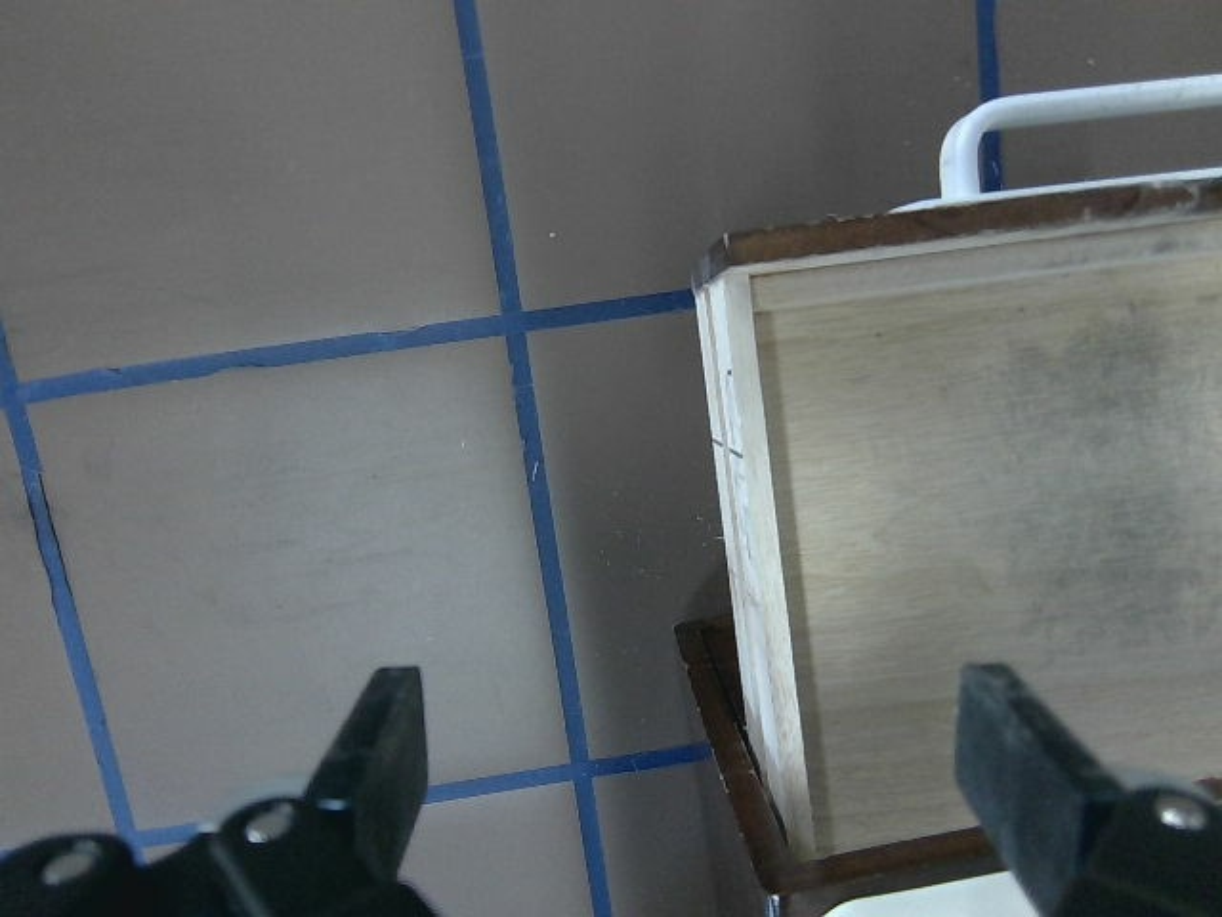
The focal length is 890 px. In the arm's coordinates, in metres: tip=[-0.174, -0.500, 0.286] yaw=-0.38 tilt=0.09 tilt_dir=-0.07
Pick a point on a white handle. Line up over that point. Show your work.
White handle: at (1186, 94)
Going straight down, the gripper lands at: (613, 430)
Offset right in the picture ≈ 0.181 m
Offset up in the picture ≈ 0.126 m
Picture right, in the arm's axes = (cos(yaw), sin(yaw)) = (cos(-0.38), sin(-0.38)) = (0.929, -0.371)
Picture up, in the arm's axes = (-sin(yaw), cos(yaw)) = (0.371, 0.929)
Move = offset right · picture right + offset up · picture up = 0.181 · (0.929, -0.371) + 0.126 · (0.371, 0.929) = (0.215, 0.050) m
Goal = tip + move = (-0.174, -0.500) + (0.215, 0.050) = (0.041, -0.450) m
Distance to move = √(0.215² + 0.050²) = 0.221 m
Lined up to begin with (within 0.02 m)? 0.221 ≥ 0.02, so no
